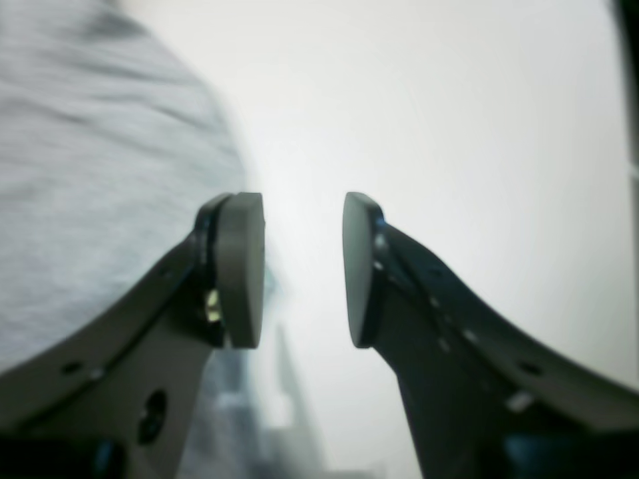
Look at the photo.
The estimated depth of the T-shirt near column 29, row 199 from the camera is 24.0 centimeters.
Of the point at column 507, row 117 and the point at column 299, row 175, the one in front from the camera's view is the point at column 299, row 175.
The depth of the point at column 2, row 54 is 24.9 centimeters.
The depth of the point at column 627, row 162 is 37.6 centimeters.
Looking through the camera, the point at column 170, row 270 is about 8.2 centimeters away.
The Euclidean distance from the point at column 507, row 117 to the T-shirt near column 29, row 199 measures 39.6 centimeters.
